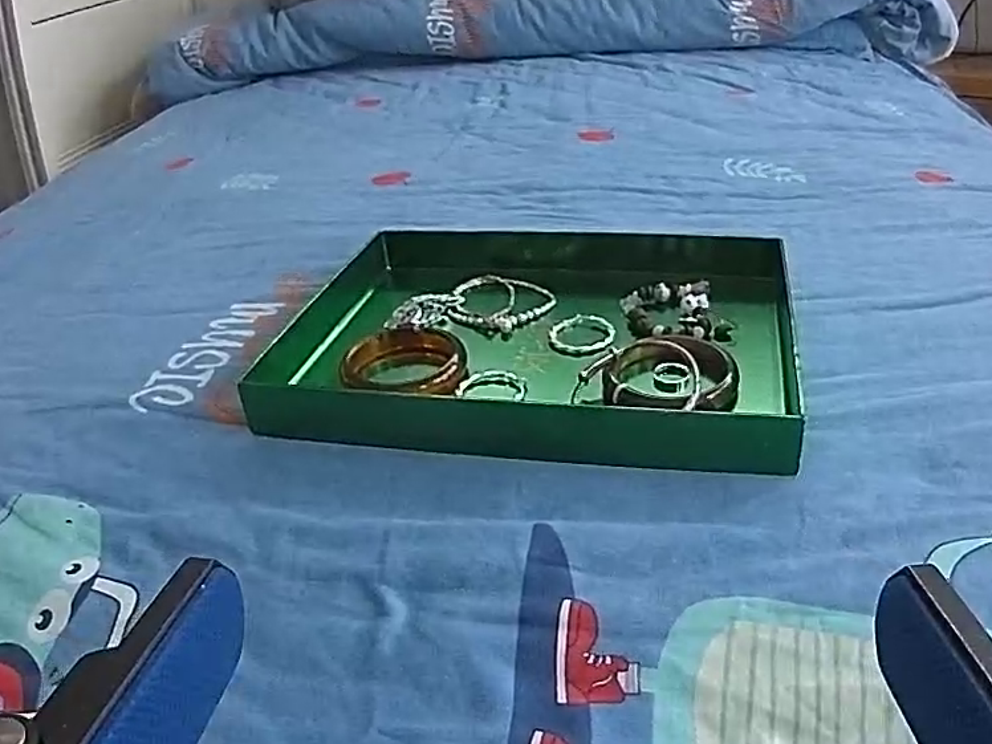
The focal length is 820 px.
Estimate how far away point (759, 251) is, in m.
0.556
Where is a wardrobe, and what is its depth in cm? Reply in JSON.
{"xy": [73, 27], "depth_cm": 149.8}
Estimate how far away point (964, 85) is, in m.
1.486
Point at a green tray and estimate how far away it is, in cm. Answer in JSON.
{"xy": [293, 391], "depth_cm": 41.7}
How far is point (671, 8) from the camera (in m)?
1.359
